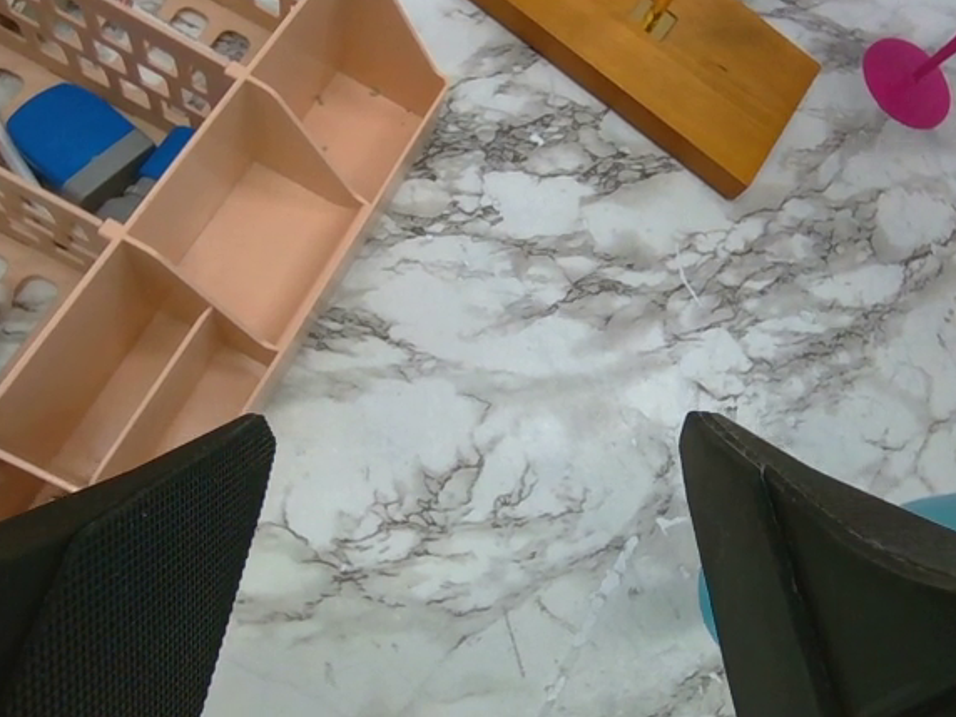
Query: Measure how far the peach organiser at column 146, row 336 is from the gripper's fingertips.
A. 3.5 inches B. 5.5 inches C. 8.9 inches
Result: C
